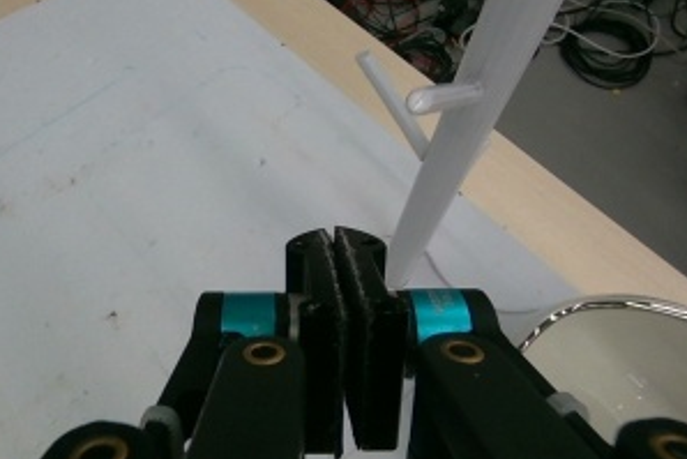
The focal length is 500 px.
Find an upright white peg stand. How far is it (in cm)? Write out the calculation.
Location: (459, 151)
Opposite edges: (359, 65), (487, 135)
Size in pixels = √((487 − 359)² + (135 − 65)²) = 146 px
Actual size ≈ 6.0 cm
Depth = focal length × actual size ÷ size in pixels = 500 × 6.0 ÷ 146 = 20.5 cm
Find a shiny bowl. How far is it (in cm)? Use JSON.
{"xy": [642, 347], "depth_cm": 24.5}
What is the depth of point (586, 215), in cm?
37.7
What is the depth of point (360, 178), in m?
0.374
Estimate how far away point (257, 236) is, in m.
0.356
